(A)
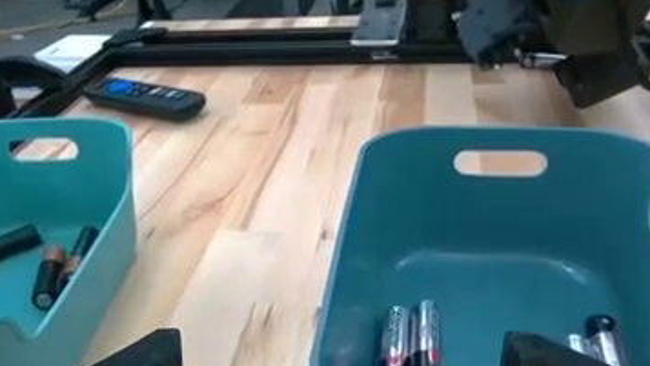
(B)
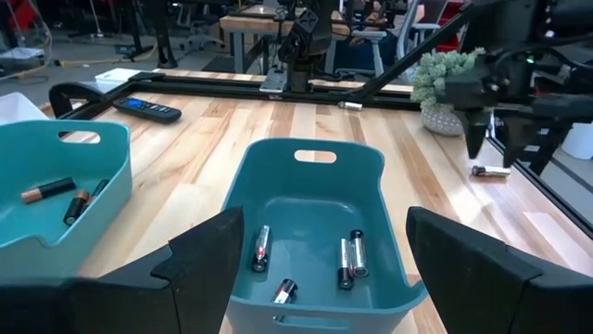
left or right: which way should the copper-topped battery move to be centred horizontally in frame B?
Right
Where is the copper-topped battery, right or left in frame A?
Left
